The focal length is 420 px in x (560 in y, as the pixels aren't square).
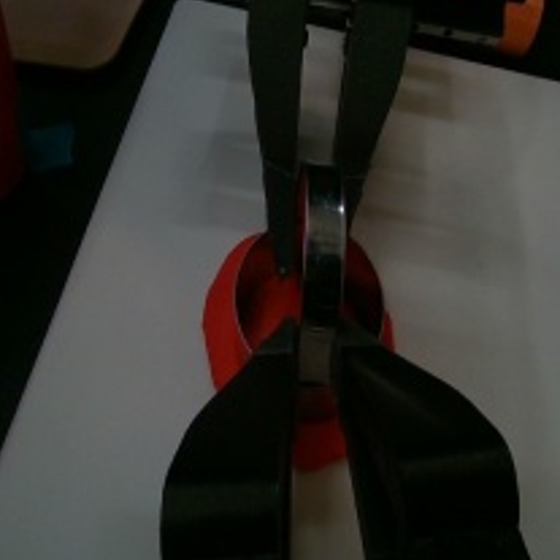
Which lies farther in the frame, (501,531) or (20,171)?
(20,171)

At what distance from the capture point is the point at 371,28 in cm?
14.9

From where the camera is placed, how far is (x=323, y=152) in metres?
0.229

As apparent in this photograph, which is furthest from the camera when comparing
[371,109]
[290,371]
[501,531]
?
[371,109]

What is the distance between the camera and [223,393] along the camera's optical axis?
104mm

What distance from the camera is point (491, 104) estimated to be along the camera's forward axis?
0.253 metres

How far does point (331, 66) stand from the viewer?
255mm

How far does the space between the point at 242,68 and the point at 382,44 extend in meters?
0.116

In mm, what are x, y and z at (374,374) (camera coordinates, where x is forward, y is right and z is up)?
(103, 23, -17)

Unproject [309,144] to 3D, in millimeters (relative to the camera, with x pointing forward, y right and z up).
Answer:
(230, 16, 55)

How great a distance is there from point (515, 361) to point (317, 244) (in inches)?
5.09

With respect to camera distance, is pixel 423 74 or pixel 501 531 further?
pixel 423 74

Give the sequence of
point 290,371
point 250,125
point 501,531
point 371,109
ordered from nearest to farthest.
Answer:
point 501,531
point 290,371
point 371,109
point 250,125

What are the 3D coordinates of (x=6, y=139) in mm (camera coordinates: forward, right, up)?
(197, -123, 48)

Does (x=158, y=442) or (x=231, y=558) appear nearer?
(x=231, y=558)

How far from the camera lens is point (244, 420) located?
3.54 inches

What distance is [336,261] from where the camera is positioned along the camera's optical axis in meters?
0.113

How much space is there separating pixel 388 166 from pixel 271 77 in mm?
96

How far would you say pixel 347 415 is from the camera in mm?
111

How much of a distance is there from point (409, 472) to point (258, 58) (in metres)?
0.122

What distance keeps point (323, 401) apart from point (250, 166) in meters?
0.113

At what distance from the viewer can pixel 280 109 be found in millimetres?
155

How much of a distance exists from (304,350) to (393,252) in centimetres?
10.1
